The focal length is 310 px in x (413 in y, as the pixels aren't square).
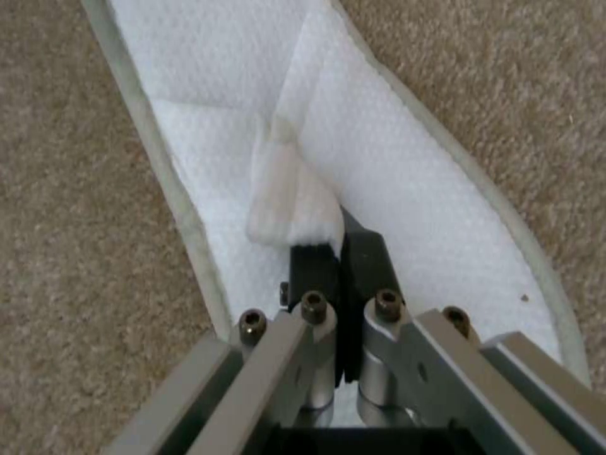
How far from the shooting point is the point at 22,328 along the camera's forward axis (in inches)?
5.68

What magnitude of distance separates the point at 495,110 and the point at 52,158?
0.732 ft

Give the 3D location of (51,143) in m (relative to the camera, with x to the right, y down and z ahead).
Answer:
(-0.130, -0.032, 0.154)

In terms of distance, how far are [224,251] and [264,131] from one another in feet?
0.155

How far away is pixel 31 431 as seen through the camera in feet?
0.455

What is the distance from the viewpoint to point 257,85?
15.2 cm

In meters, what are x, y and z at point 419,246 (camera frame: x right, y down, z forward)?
(0.054, 0.007, 0.145)

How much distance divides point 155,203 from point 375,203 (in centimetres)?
10.8

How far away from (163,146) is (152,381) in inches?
3.27

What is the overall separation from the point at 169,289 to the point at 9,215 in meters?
0.088

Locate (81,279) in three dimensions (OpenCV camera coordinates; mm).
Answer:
(-108, 19, 146)

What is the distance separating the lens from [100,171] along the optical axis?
0.498 feet

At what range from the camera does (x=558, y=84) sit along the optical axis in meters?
0.145

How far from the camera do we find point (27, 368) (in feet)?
0.466

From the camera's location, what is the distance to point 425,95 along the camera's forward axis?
15.6cm

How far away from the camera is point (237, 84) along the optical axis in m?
0.150

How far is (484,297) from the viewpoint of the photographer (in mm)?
135

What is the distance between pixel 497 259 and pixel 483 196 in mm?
23
